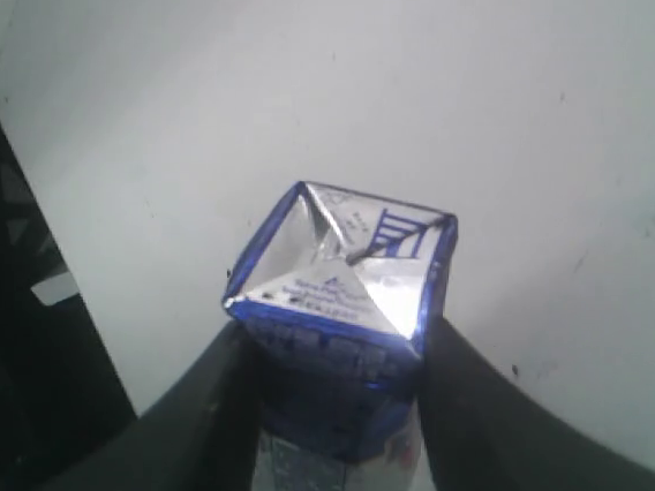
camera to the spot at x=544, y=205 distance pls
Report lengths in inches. 8.1in
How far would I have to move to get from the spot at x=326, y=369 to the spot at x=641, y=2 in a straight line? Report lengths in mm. 172mm
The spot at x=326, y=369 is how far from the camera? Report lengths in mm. 106mm
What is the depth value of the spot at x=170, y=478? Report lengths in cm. 6.8cm
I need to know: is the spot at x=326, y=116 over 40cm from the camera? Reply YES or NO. NO
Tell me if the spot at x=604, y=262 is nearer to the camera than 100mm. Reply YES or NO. NO
